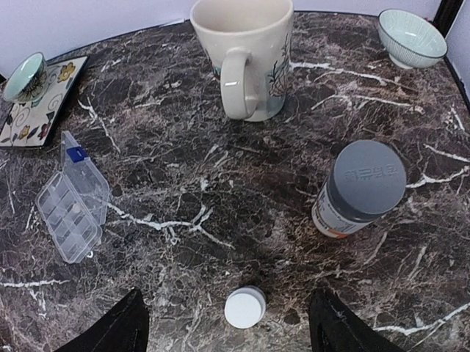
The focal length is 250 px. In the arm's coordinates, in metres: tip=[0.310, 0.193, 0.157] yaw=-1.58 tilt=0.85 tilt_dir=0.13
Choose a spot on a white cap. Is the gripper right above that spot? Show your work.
White cap: pixel (245, 306)
Where the gripper would land: (249, 289)
Gap right in the picture ≈ -0.002 m
Gap up in the picture ≈ -0.012 m
Picture right, in the arm's axes = (cos(yaw), sin(yaw)) = (cos(-1.58), sin(-1.58)) = (-0.009, -1.000)
Picture up, in the arm's axes = (-sin(yaw), cos(yaw)) = (1.000, -0.009)
Move = gap right × picture right + gap up × picture up = -0.002 × (-0.009, -1.000) + (-0.012) × (1.000, -0.009) = (-0.012, 0.002) m
Goal = tip + move = (0.310, 0.193) + (-0.012, 0.002) = (0.298, 0.195) m
Length of the move = √((-0.012)² + 0.002²) = 0.012 m
Lined up (within 0.02 m)? 0.012 < 0.02, so yes
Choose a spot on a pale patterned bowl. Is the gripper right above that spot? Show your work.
Pale patterned bowl: pixel (413, 43)
Where the gripper would land: (249, 289)
Gap right in the picture ≈ 0.271 m
Gap up in the picture ≈ 0.309 m
Picture right, in the arm's axes = (cos(yaw), sin(yaw)) = (cos(-1.58), sin(-1.58)) = (-0.009, -1.000)
Picture up, in the arm's axes = (-sin(yaw), cos(yaw)) = (1.000, -0.009)
Move = gap right × picture right + gap up × picture up = 0.271 × (-0.009, -1.000) + 0.309 × (1.000, -0.009) = (0.307, -0.274) m
Goal = tip + move = (0.310, 0.193) + (0.307, -0.274) = (0.617, -0.081) m
Length of the move = √(0.307² + (-0.274)²) = 0.411 m
Lined up (within 0.02 m)? 0.411 ≥ 0.02, so no
